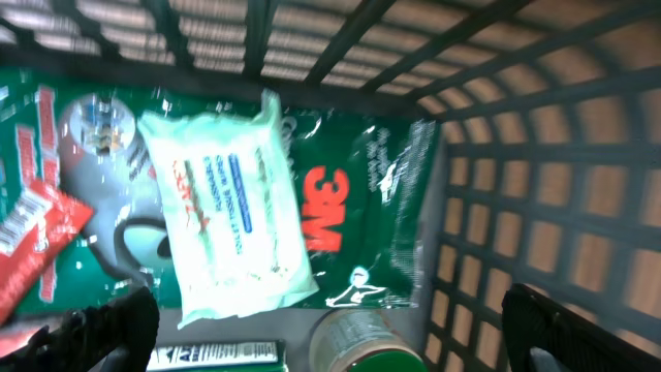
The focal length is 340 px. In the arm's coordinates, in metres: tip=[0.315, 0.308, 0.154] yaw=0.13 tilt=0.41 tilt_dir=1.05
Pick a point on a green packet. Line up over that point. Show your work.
Green packet: pixel (72, 144)
Where the gripper would land: (284, 221)
Gap right in the image ≈ -0.110 m
Gap up in the image ≈ 0.044 m
Image right, in the arm's axes = (cos(yaw), sin(yaw)) = (cos(0.13), sin(0.13)) = (0.992, 0.130)
Image up, in the arm's axes = (-sin(yaw), cos(yaw)) = (-0.130, 0.992)
Move = gap right · image right + gap up · image up = -0.110 · (0.992, 0.130) + 0.044 · (-0.130, 0.992) = (-0.115, 0.029) m
Target = tip + move = (0.315, 0.308) + (-0.115, 0.029) = (0.200, 0.337) m
Distance to move = √((-0.115)² + 0.029²) = 0.119 m
Lined up before the move (within 0.02 m)? 0.119 ≥ 0.02, so no
